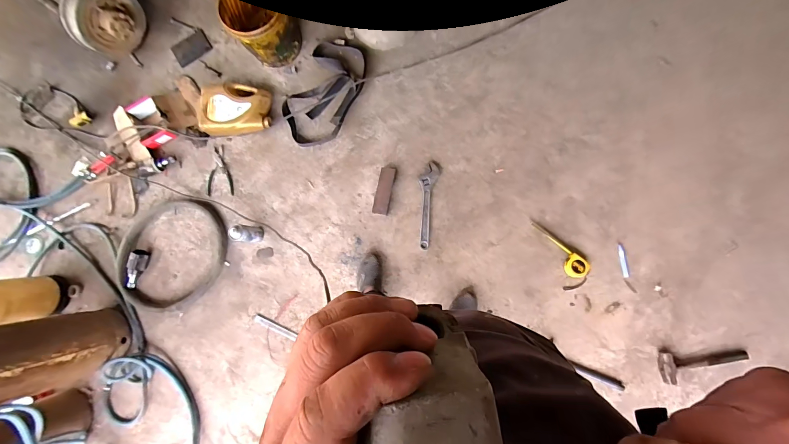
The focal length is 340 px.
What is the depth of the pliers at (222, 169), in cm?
157.8
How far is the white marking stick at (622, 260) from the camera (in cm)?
134.9
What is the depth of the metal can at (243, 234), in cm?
142.1
